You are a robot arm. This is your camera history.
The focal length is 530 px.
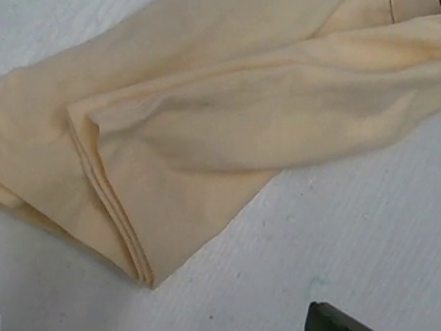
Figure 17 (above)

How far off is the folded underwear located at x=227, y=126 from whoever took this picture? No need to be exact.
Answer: 24 centimetres
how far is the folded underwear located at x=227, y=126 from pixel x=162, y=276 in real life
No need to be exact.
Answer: 7 centimetres
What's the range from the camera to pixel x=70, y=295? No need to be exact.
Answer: 22 centimetres
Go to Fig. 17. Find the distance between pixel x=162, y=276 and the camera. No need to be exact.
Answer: 23 centimetres
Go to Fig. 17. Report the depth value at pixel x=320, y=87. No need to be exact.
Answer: 24 centimetres
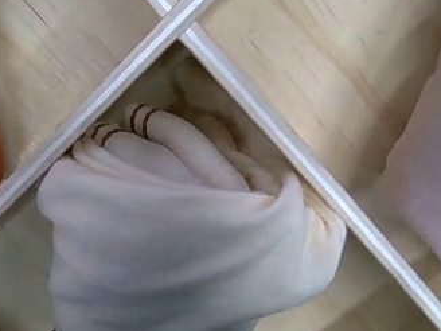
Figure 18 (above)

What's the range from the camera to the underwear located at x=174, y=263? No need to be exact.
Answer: 9 centimetres
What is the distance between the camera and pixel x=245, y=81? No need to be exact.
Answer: 9 centimetres
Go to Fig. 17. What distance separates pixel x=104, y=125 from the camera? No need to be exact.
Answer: 21 centimetres
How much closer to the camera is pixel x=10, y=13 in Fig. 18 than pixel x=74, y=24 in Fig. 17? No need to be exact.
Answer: 10 centimetres
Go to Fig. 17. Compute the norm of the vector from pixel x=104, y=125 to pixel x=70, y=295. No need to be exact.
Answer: 8 centimetres
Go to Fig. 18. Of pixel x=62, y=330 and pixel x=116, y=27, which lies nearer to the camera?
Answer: pixel x=62, y=330
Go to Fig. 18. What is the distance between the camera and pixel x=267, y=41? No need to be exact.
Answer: 13 centimetres
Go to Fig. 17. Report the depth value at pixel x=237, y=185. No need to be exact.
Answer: 25 centimetres
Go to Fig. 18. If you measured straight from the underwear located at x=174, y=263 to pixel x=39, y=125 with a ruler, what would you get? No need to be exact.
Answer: 6 centimetres
